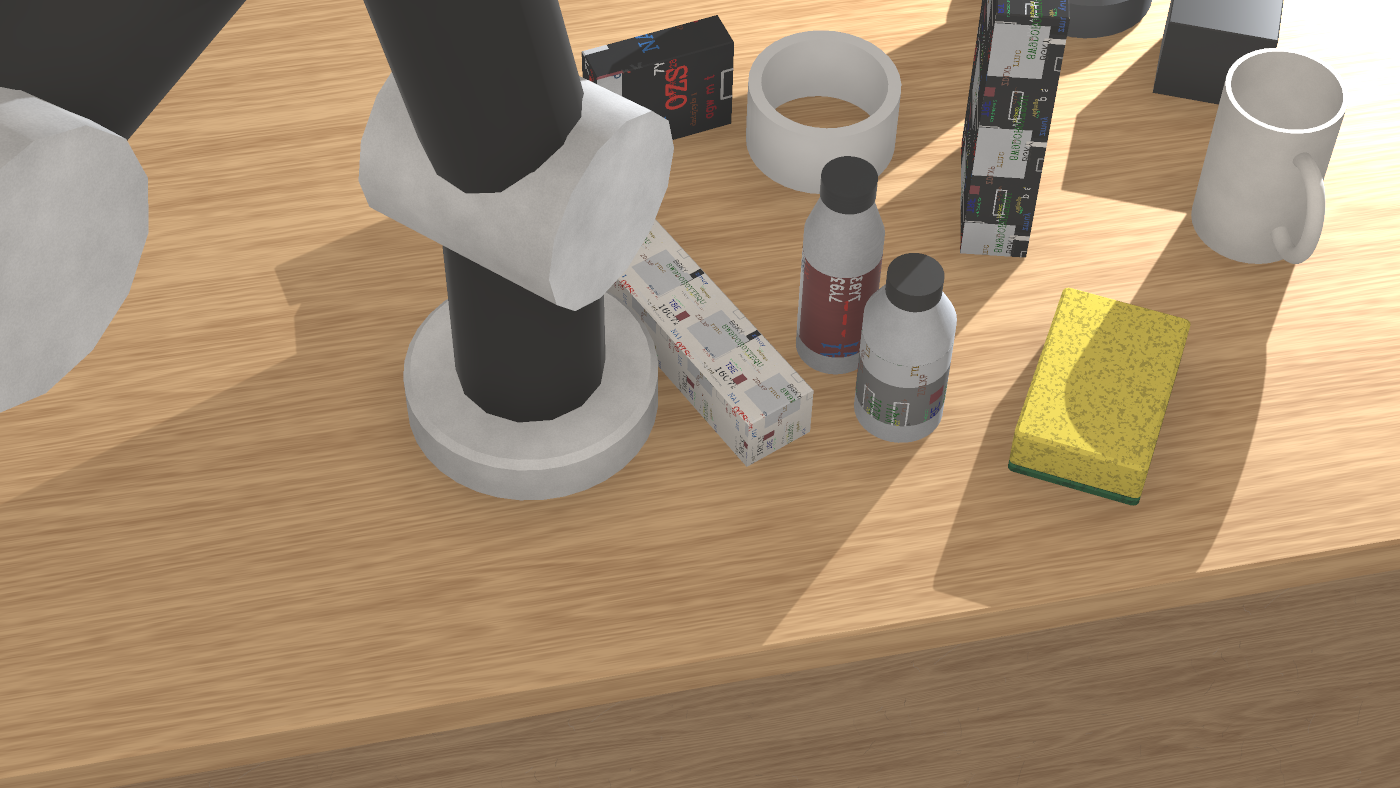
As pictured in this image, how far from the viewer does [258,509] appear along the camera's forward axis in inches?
49.78

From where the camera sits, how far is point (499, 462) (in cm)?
124.5

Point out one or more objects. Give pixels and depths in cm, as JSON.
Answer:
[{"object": "bottle", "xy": [839, 265], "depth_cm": 125.6}, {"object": "box", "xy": [672, 73], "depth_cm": 139.6}]

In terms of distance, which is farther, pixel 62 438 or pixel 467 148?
pixel 62 438

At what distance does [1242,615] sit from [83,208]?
1.429 m

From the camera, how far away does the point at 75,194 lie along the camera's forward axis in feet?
2.569

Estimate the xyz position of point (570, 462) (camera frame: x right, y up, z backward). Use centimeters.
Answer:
(-6.9, -3.6, -124.8)

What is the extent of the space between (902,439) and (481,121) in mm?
351

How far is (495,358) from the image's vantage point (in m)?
1.223

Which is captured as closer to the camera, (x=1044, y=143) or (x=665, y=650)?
(x=665, y=650)

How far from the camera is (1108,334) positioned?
4.281 ft

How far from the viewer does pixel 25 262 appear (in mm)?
776

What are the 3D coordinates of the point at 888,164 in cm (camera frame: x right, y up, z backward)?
(11.5, 14.0, -143.1)

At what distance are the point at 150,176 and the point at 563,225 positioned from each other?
1.363 feet

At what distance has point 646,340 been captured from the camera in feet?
4.253

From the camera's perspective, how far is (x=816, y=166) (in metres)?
1.397

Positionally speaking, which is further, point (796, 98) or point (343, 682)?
point (796, 98)

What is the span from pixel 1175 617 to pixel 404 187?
1083mm
